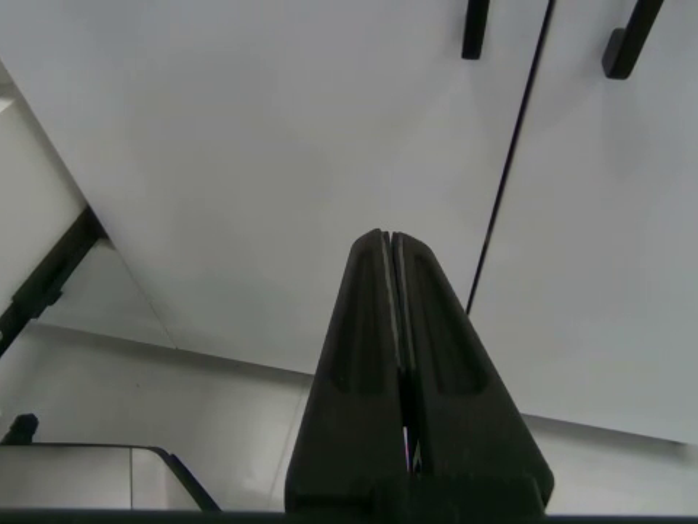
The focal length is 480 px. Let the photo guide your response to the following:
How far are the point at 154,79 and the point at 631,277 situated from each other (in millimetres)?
433

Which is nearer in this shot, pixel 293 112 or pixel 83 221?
pixel 293 112

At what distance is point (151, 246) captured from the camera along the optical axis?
0.523 metres

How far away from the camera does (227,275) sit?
539 mm

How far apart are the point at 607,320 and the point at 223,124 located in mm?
411

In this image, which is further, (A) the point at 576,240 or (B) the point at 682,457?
(B) the point at 682,457

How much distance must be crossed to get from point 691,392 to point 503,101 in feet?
1.474

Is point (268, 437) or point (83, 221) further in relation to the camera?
point (268, 437)

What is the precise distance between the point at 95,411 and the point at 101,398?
2.2cm

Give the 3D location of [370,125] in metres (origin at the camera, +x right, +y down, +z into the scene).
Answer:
(0.017, -0.101, 0.355)

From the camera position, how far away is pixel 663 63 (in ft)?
0.921

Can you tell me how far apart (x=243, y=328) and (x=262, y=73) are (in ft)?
1.220

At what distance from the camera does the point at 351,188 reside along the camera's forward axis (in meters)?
0.405

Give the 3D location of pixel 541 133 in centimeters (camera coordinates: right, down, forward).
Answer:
(13.6, -9.1, 33.3)

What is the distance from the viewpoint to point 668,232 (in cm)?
37.6

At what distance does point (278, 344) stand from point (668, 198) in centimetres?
47.3

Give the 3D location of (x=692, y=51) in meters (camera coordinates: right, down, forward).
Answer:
(0.201, -0.123, 0.273)

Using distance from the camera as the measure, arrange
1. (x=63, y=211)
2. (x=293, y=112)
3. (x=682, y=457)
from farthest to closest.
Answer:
(x=682, y=457) > (x=63, y=211) > (x=293, y=112)

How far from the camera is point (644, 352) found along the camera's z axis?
0.505 m

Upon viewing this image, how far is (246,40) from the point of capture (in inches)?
12.61

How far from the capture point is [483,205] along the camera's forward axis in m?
0.395

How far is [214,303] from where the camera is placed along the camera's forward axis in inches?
23.34

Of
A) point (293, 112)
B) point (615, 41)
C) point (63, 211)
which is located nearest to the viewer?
point (615, 41)
